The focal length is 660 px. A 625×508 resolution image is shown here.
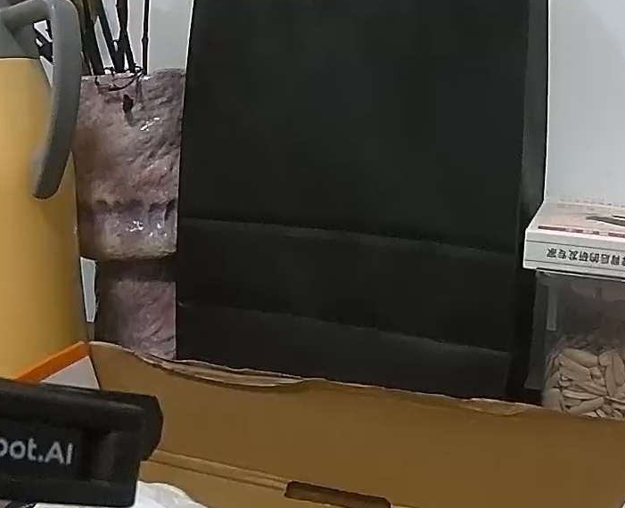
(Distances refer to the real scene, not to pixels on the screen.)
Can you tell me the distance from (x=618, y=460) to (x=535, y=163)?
190mm

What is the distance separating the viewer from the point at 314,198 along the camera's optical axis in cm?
44.5

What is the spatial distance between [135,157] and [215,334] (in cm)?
14.9

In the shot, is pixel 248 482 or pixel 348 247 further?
pixel 348 247

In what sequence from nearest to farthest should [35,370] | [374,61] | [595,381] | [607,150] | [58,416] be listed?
[58,416] → [35,370] → [595,381] → [374,61] → [607,150]

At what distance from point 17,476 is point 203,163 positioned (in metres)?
0.393

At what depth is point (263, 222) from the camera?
18.33 inches

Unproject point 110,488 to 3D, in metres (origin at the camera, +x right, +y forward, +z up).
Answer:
(-0.037, 0.111, -0.041)

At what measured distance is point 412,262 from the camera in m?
0.416

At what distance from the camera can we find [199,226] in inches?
19.19

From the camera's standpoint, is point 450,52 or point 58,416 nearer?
point 58,416

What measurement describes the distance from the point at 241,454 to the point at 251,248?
16.1 centimetres

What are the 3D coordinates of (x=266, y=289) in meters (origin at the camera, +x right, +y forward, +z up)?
(-0.033, 0.470, -0.024)

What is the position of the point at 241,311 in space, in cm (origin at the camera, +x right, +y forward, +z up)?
(-5.2, 48.0, -4.1)

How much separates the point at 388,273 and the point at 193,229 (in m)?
0.154

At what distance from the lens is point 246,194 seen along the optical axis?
468 millimetres

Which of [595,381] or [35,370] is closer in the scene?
[35,370]

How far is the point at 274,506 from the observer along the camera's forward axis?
1.091ft

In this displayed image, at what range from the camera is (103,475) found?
0.111 meters

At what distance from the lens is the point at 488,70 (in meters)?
0.372

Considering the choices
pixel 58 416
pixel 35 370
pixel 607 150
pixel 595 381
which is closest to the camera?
pixel 58 416

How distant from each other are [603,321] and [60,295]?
1.139 ft

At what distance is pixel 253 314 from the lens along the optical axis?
0.476m
